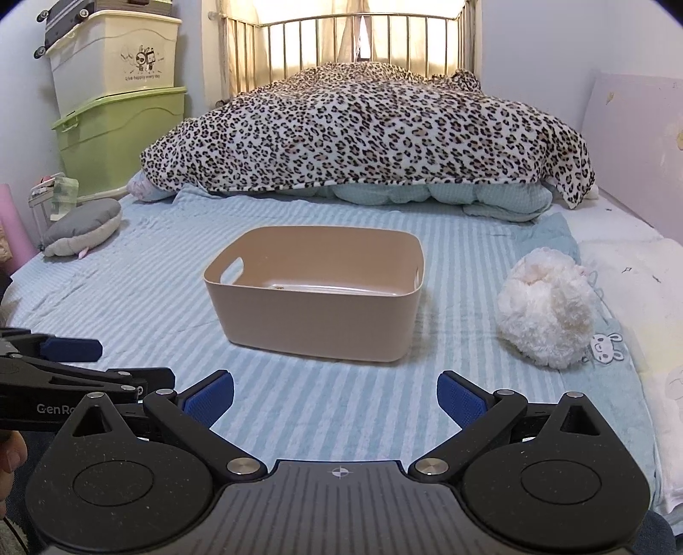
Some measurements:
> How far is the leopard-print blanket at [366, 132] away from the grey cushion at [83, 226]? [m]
0.869 m
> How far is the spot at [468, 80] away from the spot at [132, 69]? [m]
1.560 m
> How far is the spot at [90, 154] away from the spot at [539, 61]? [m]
2.065 m
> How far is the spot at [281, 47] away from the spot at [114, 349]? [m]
2.241 m
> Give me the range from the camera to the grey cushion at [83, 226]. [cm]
68.7 cm
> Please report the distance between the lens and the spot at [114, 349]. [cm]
43.4 cm
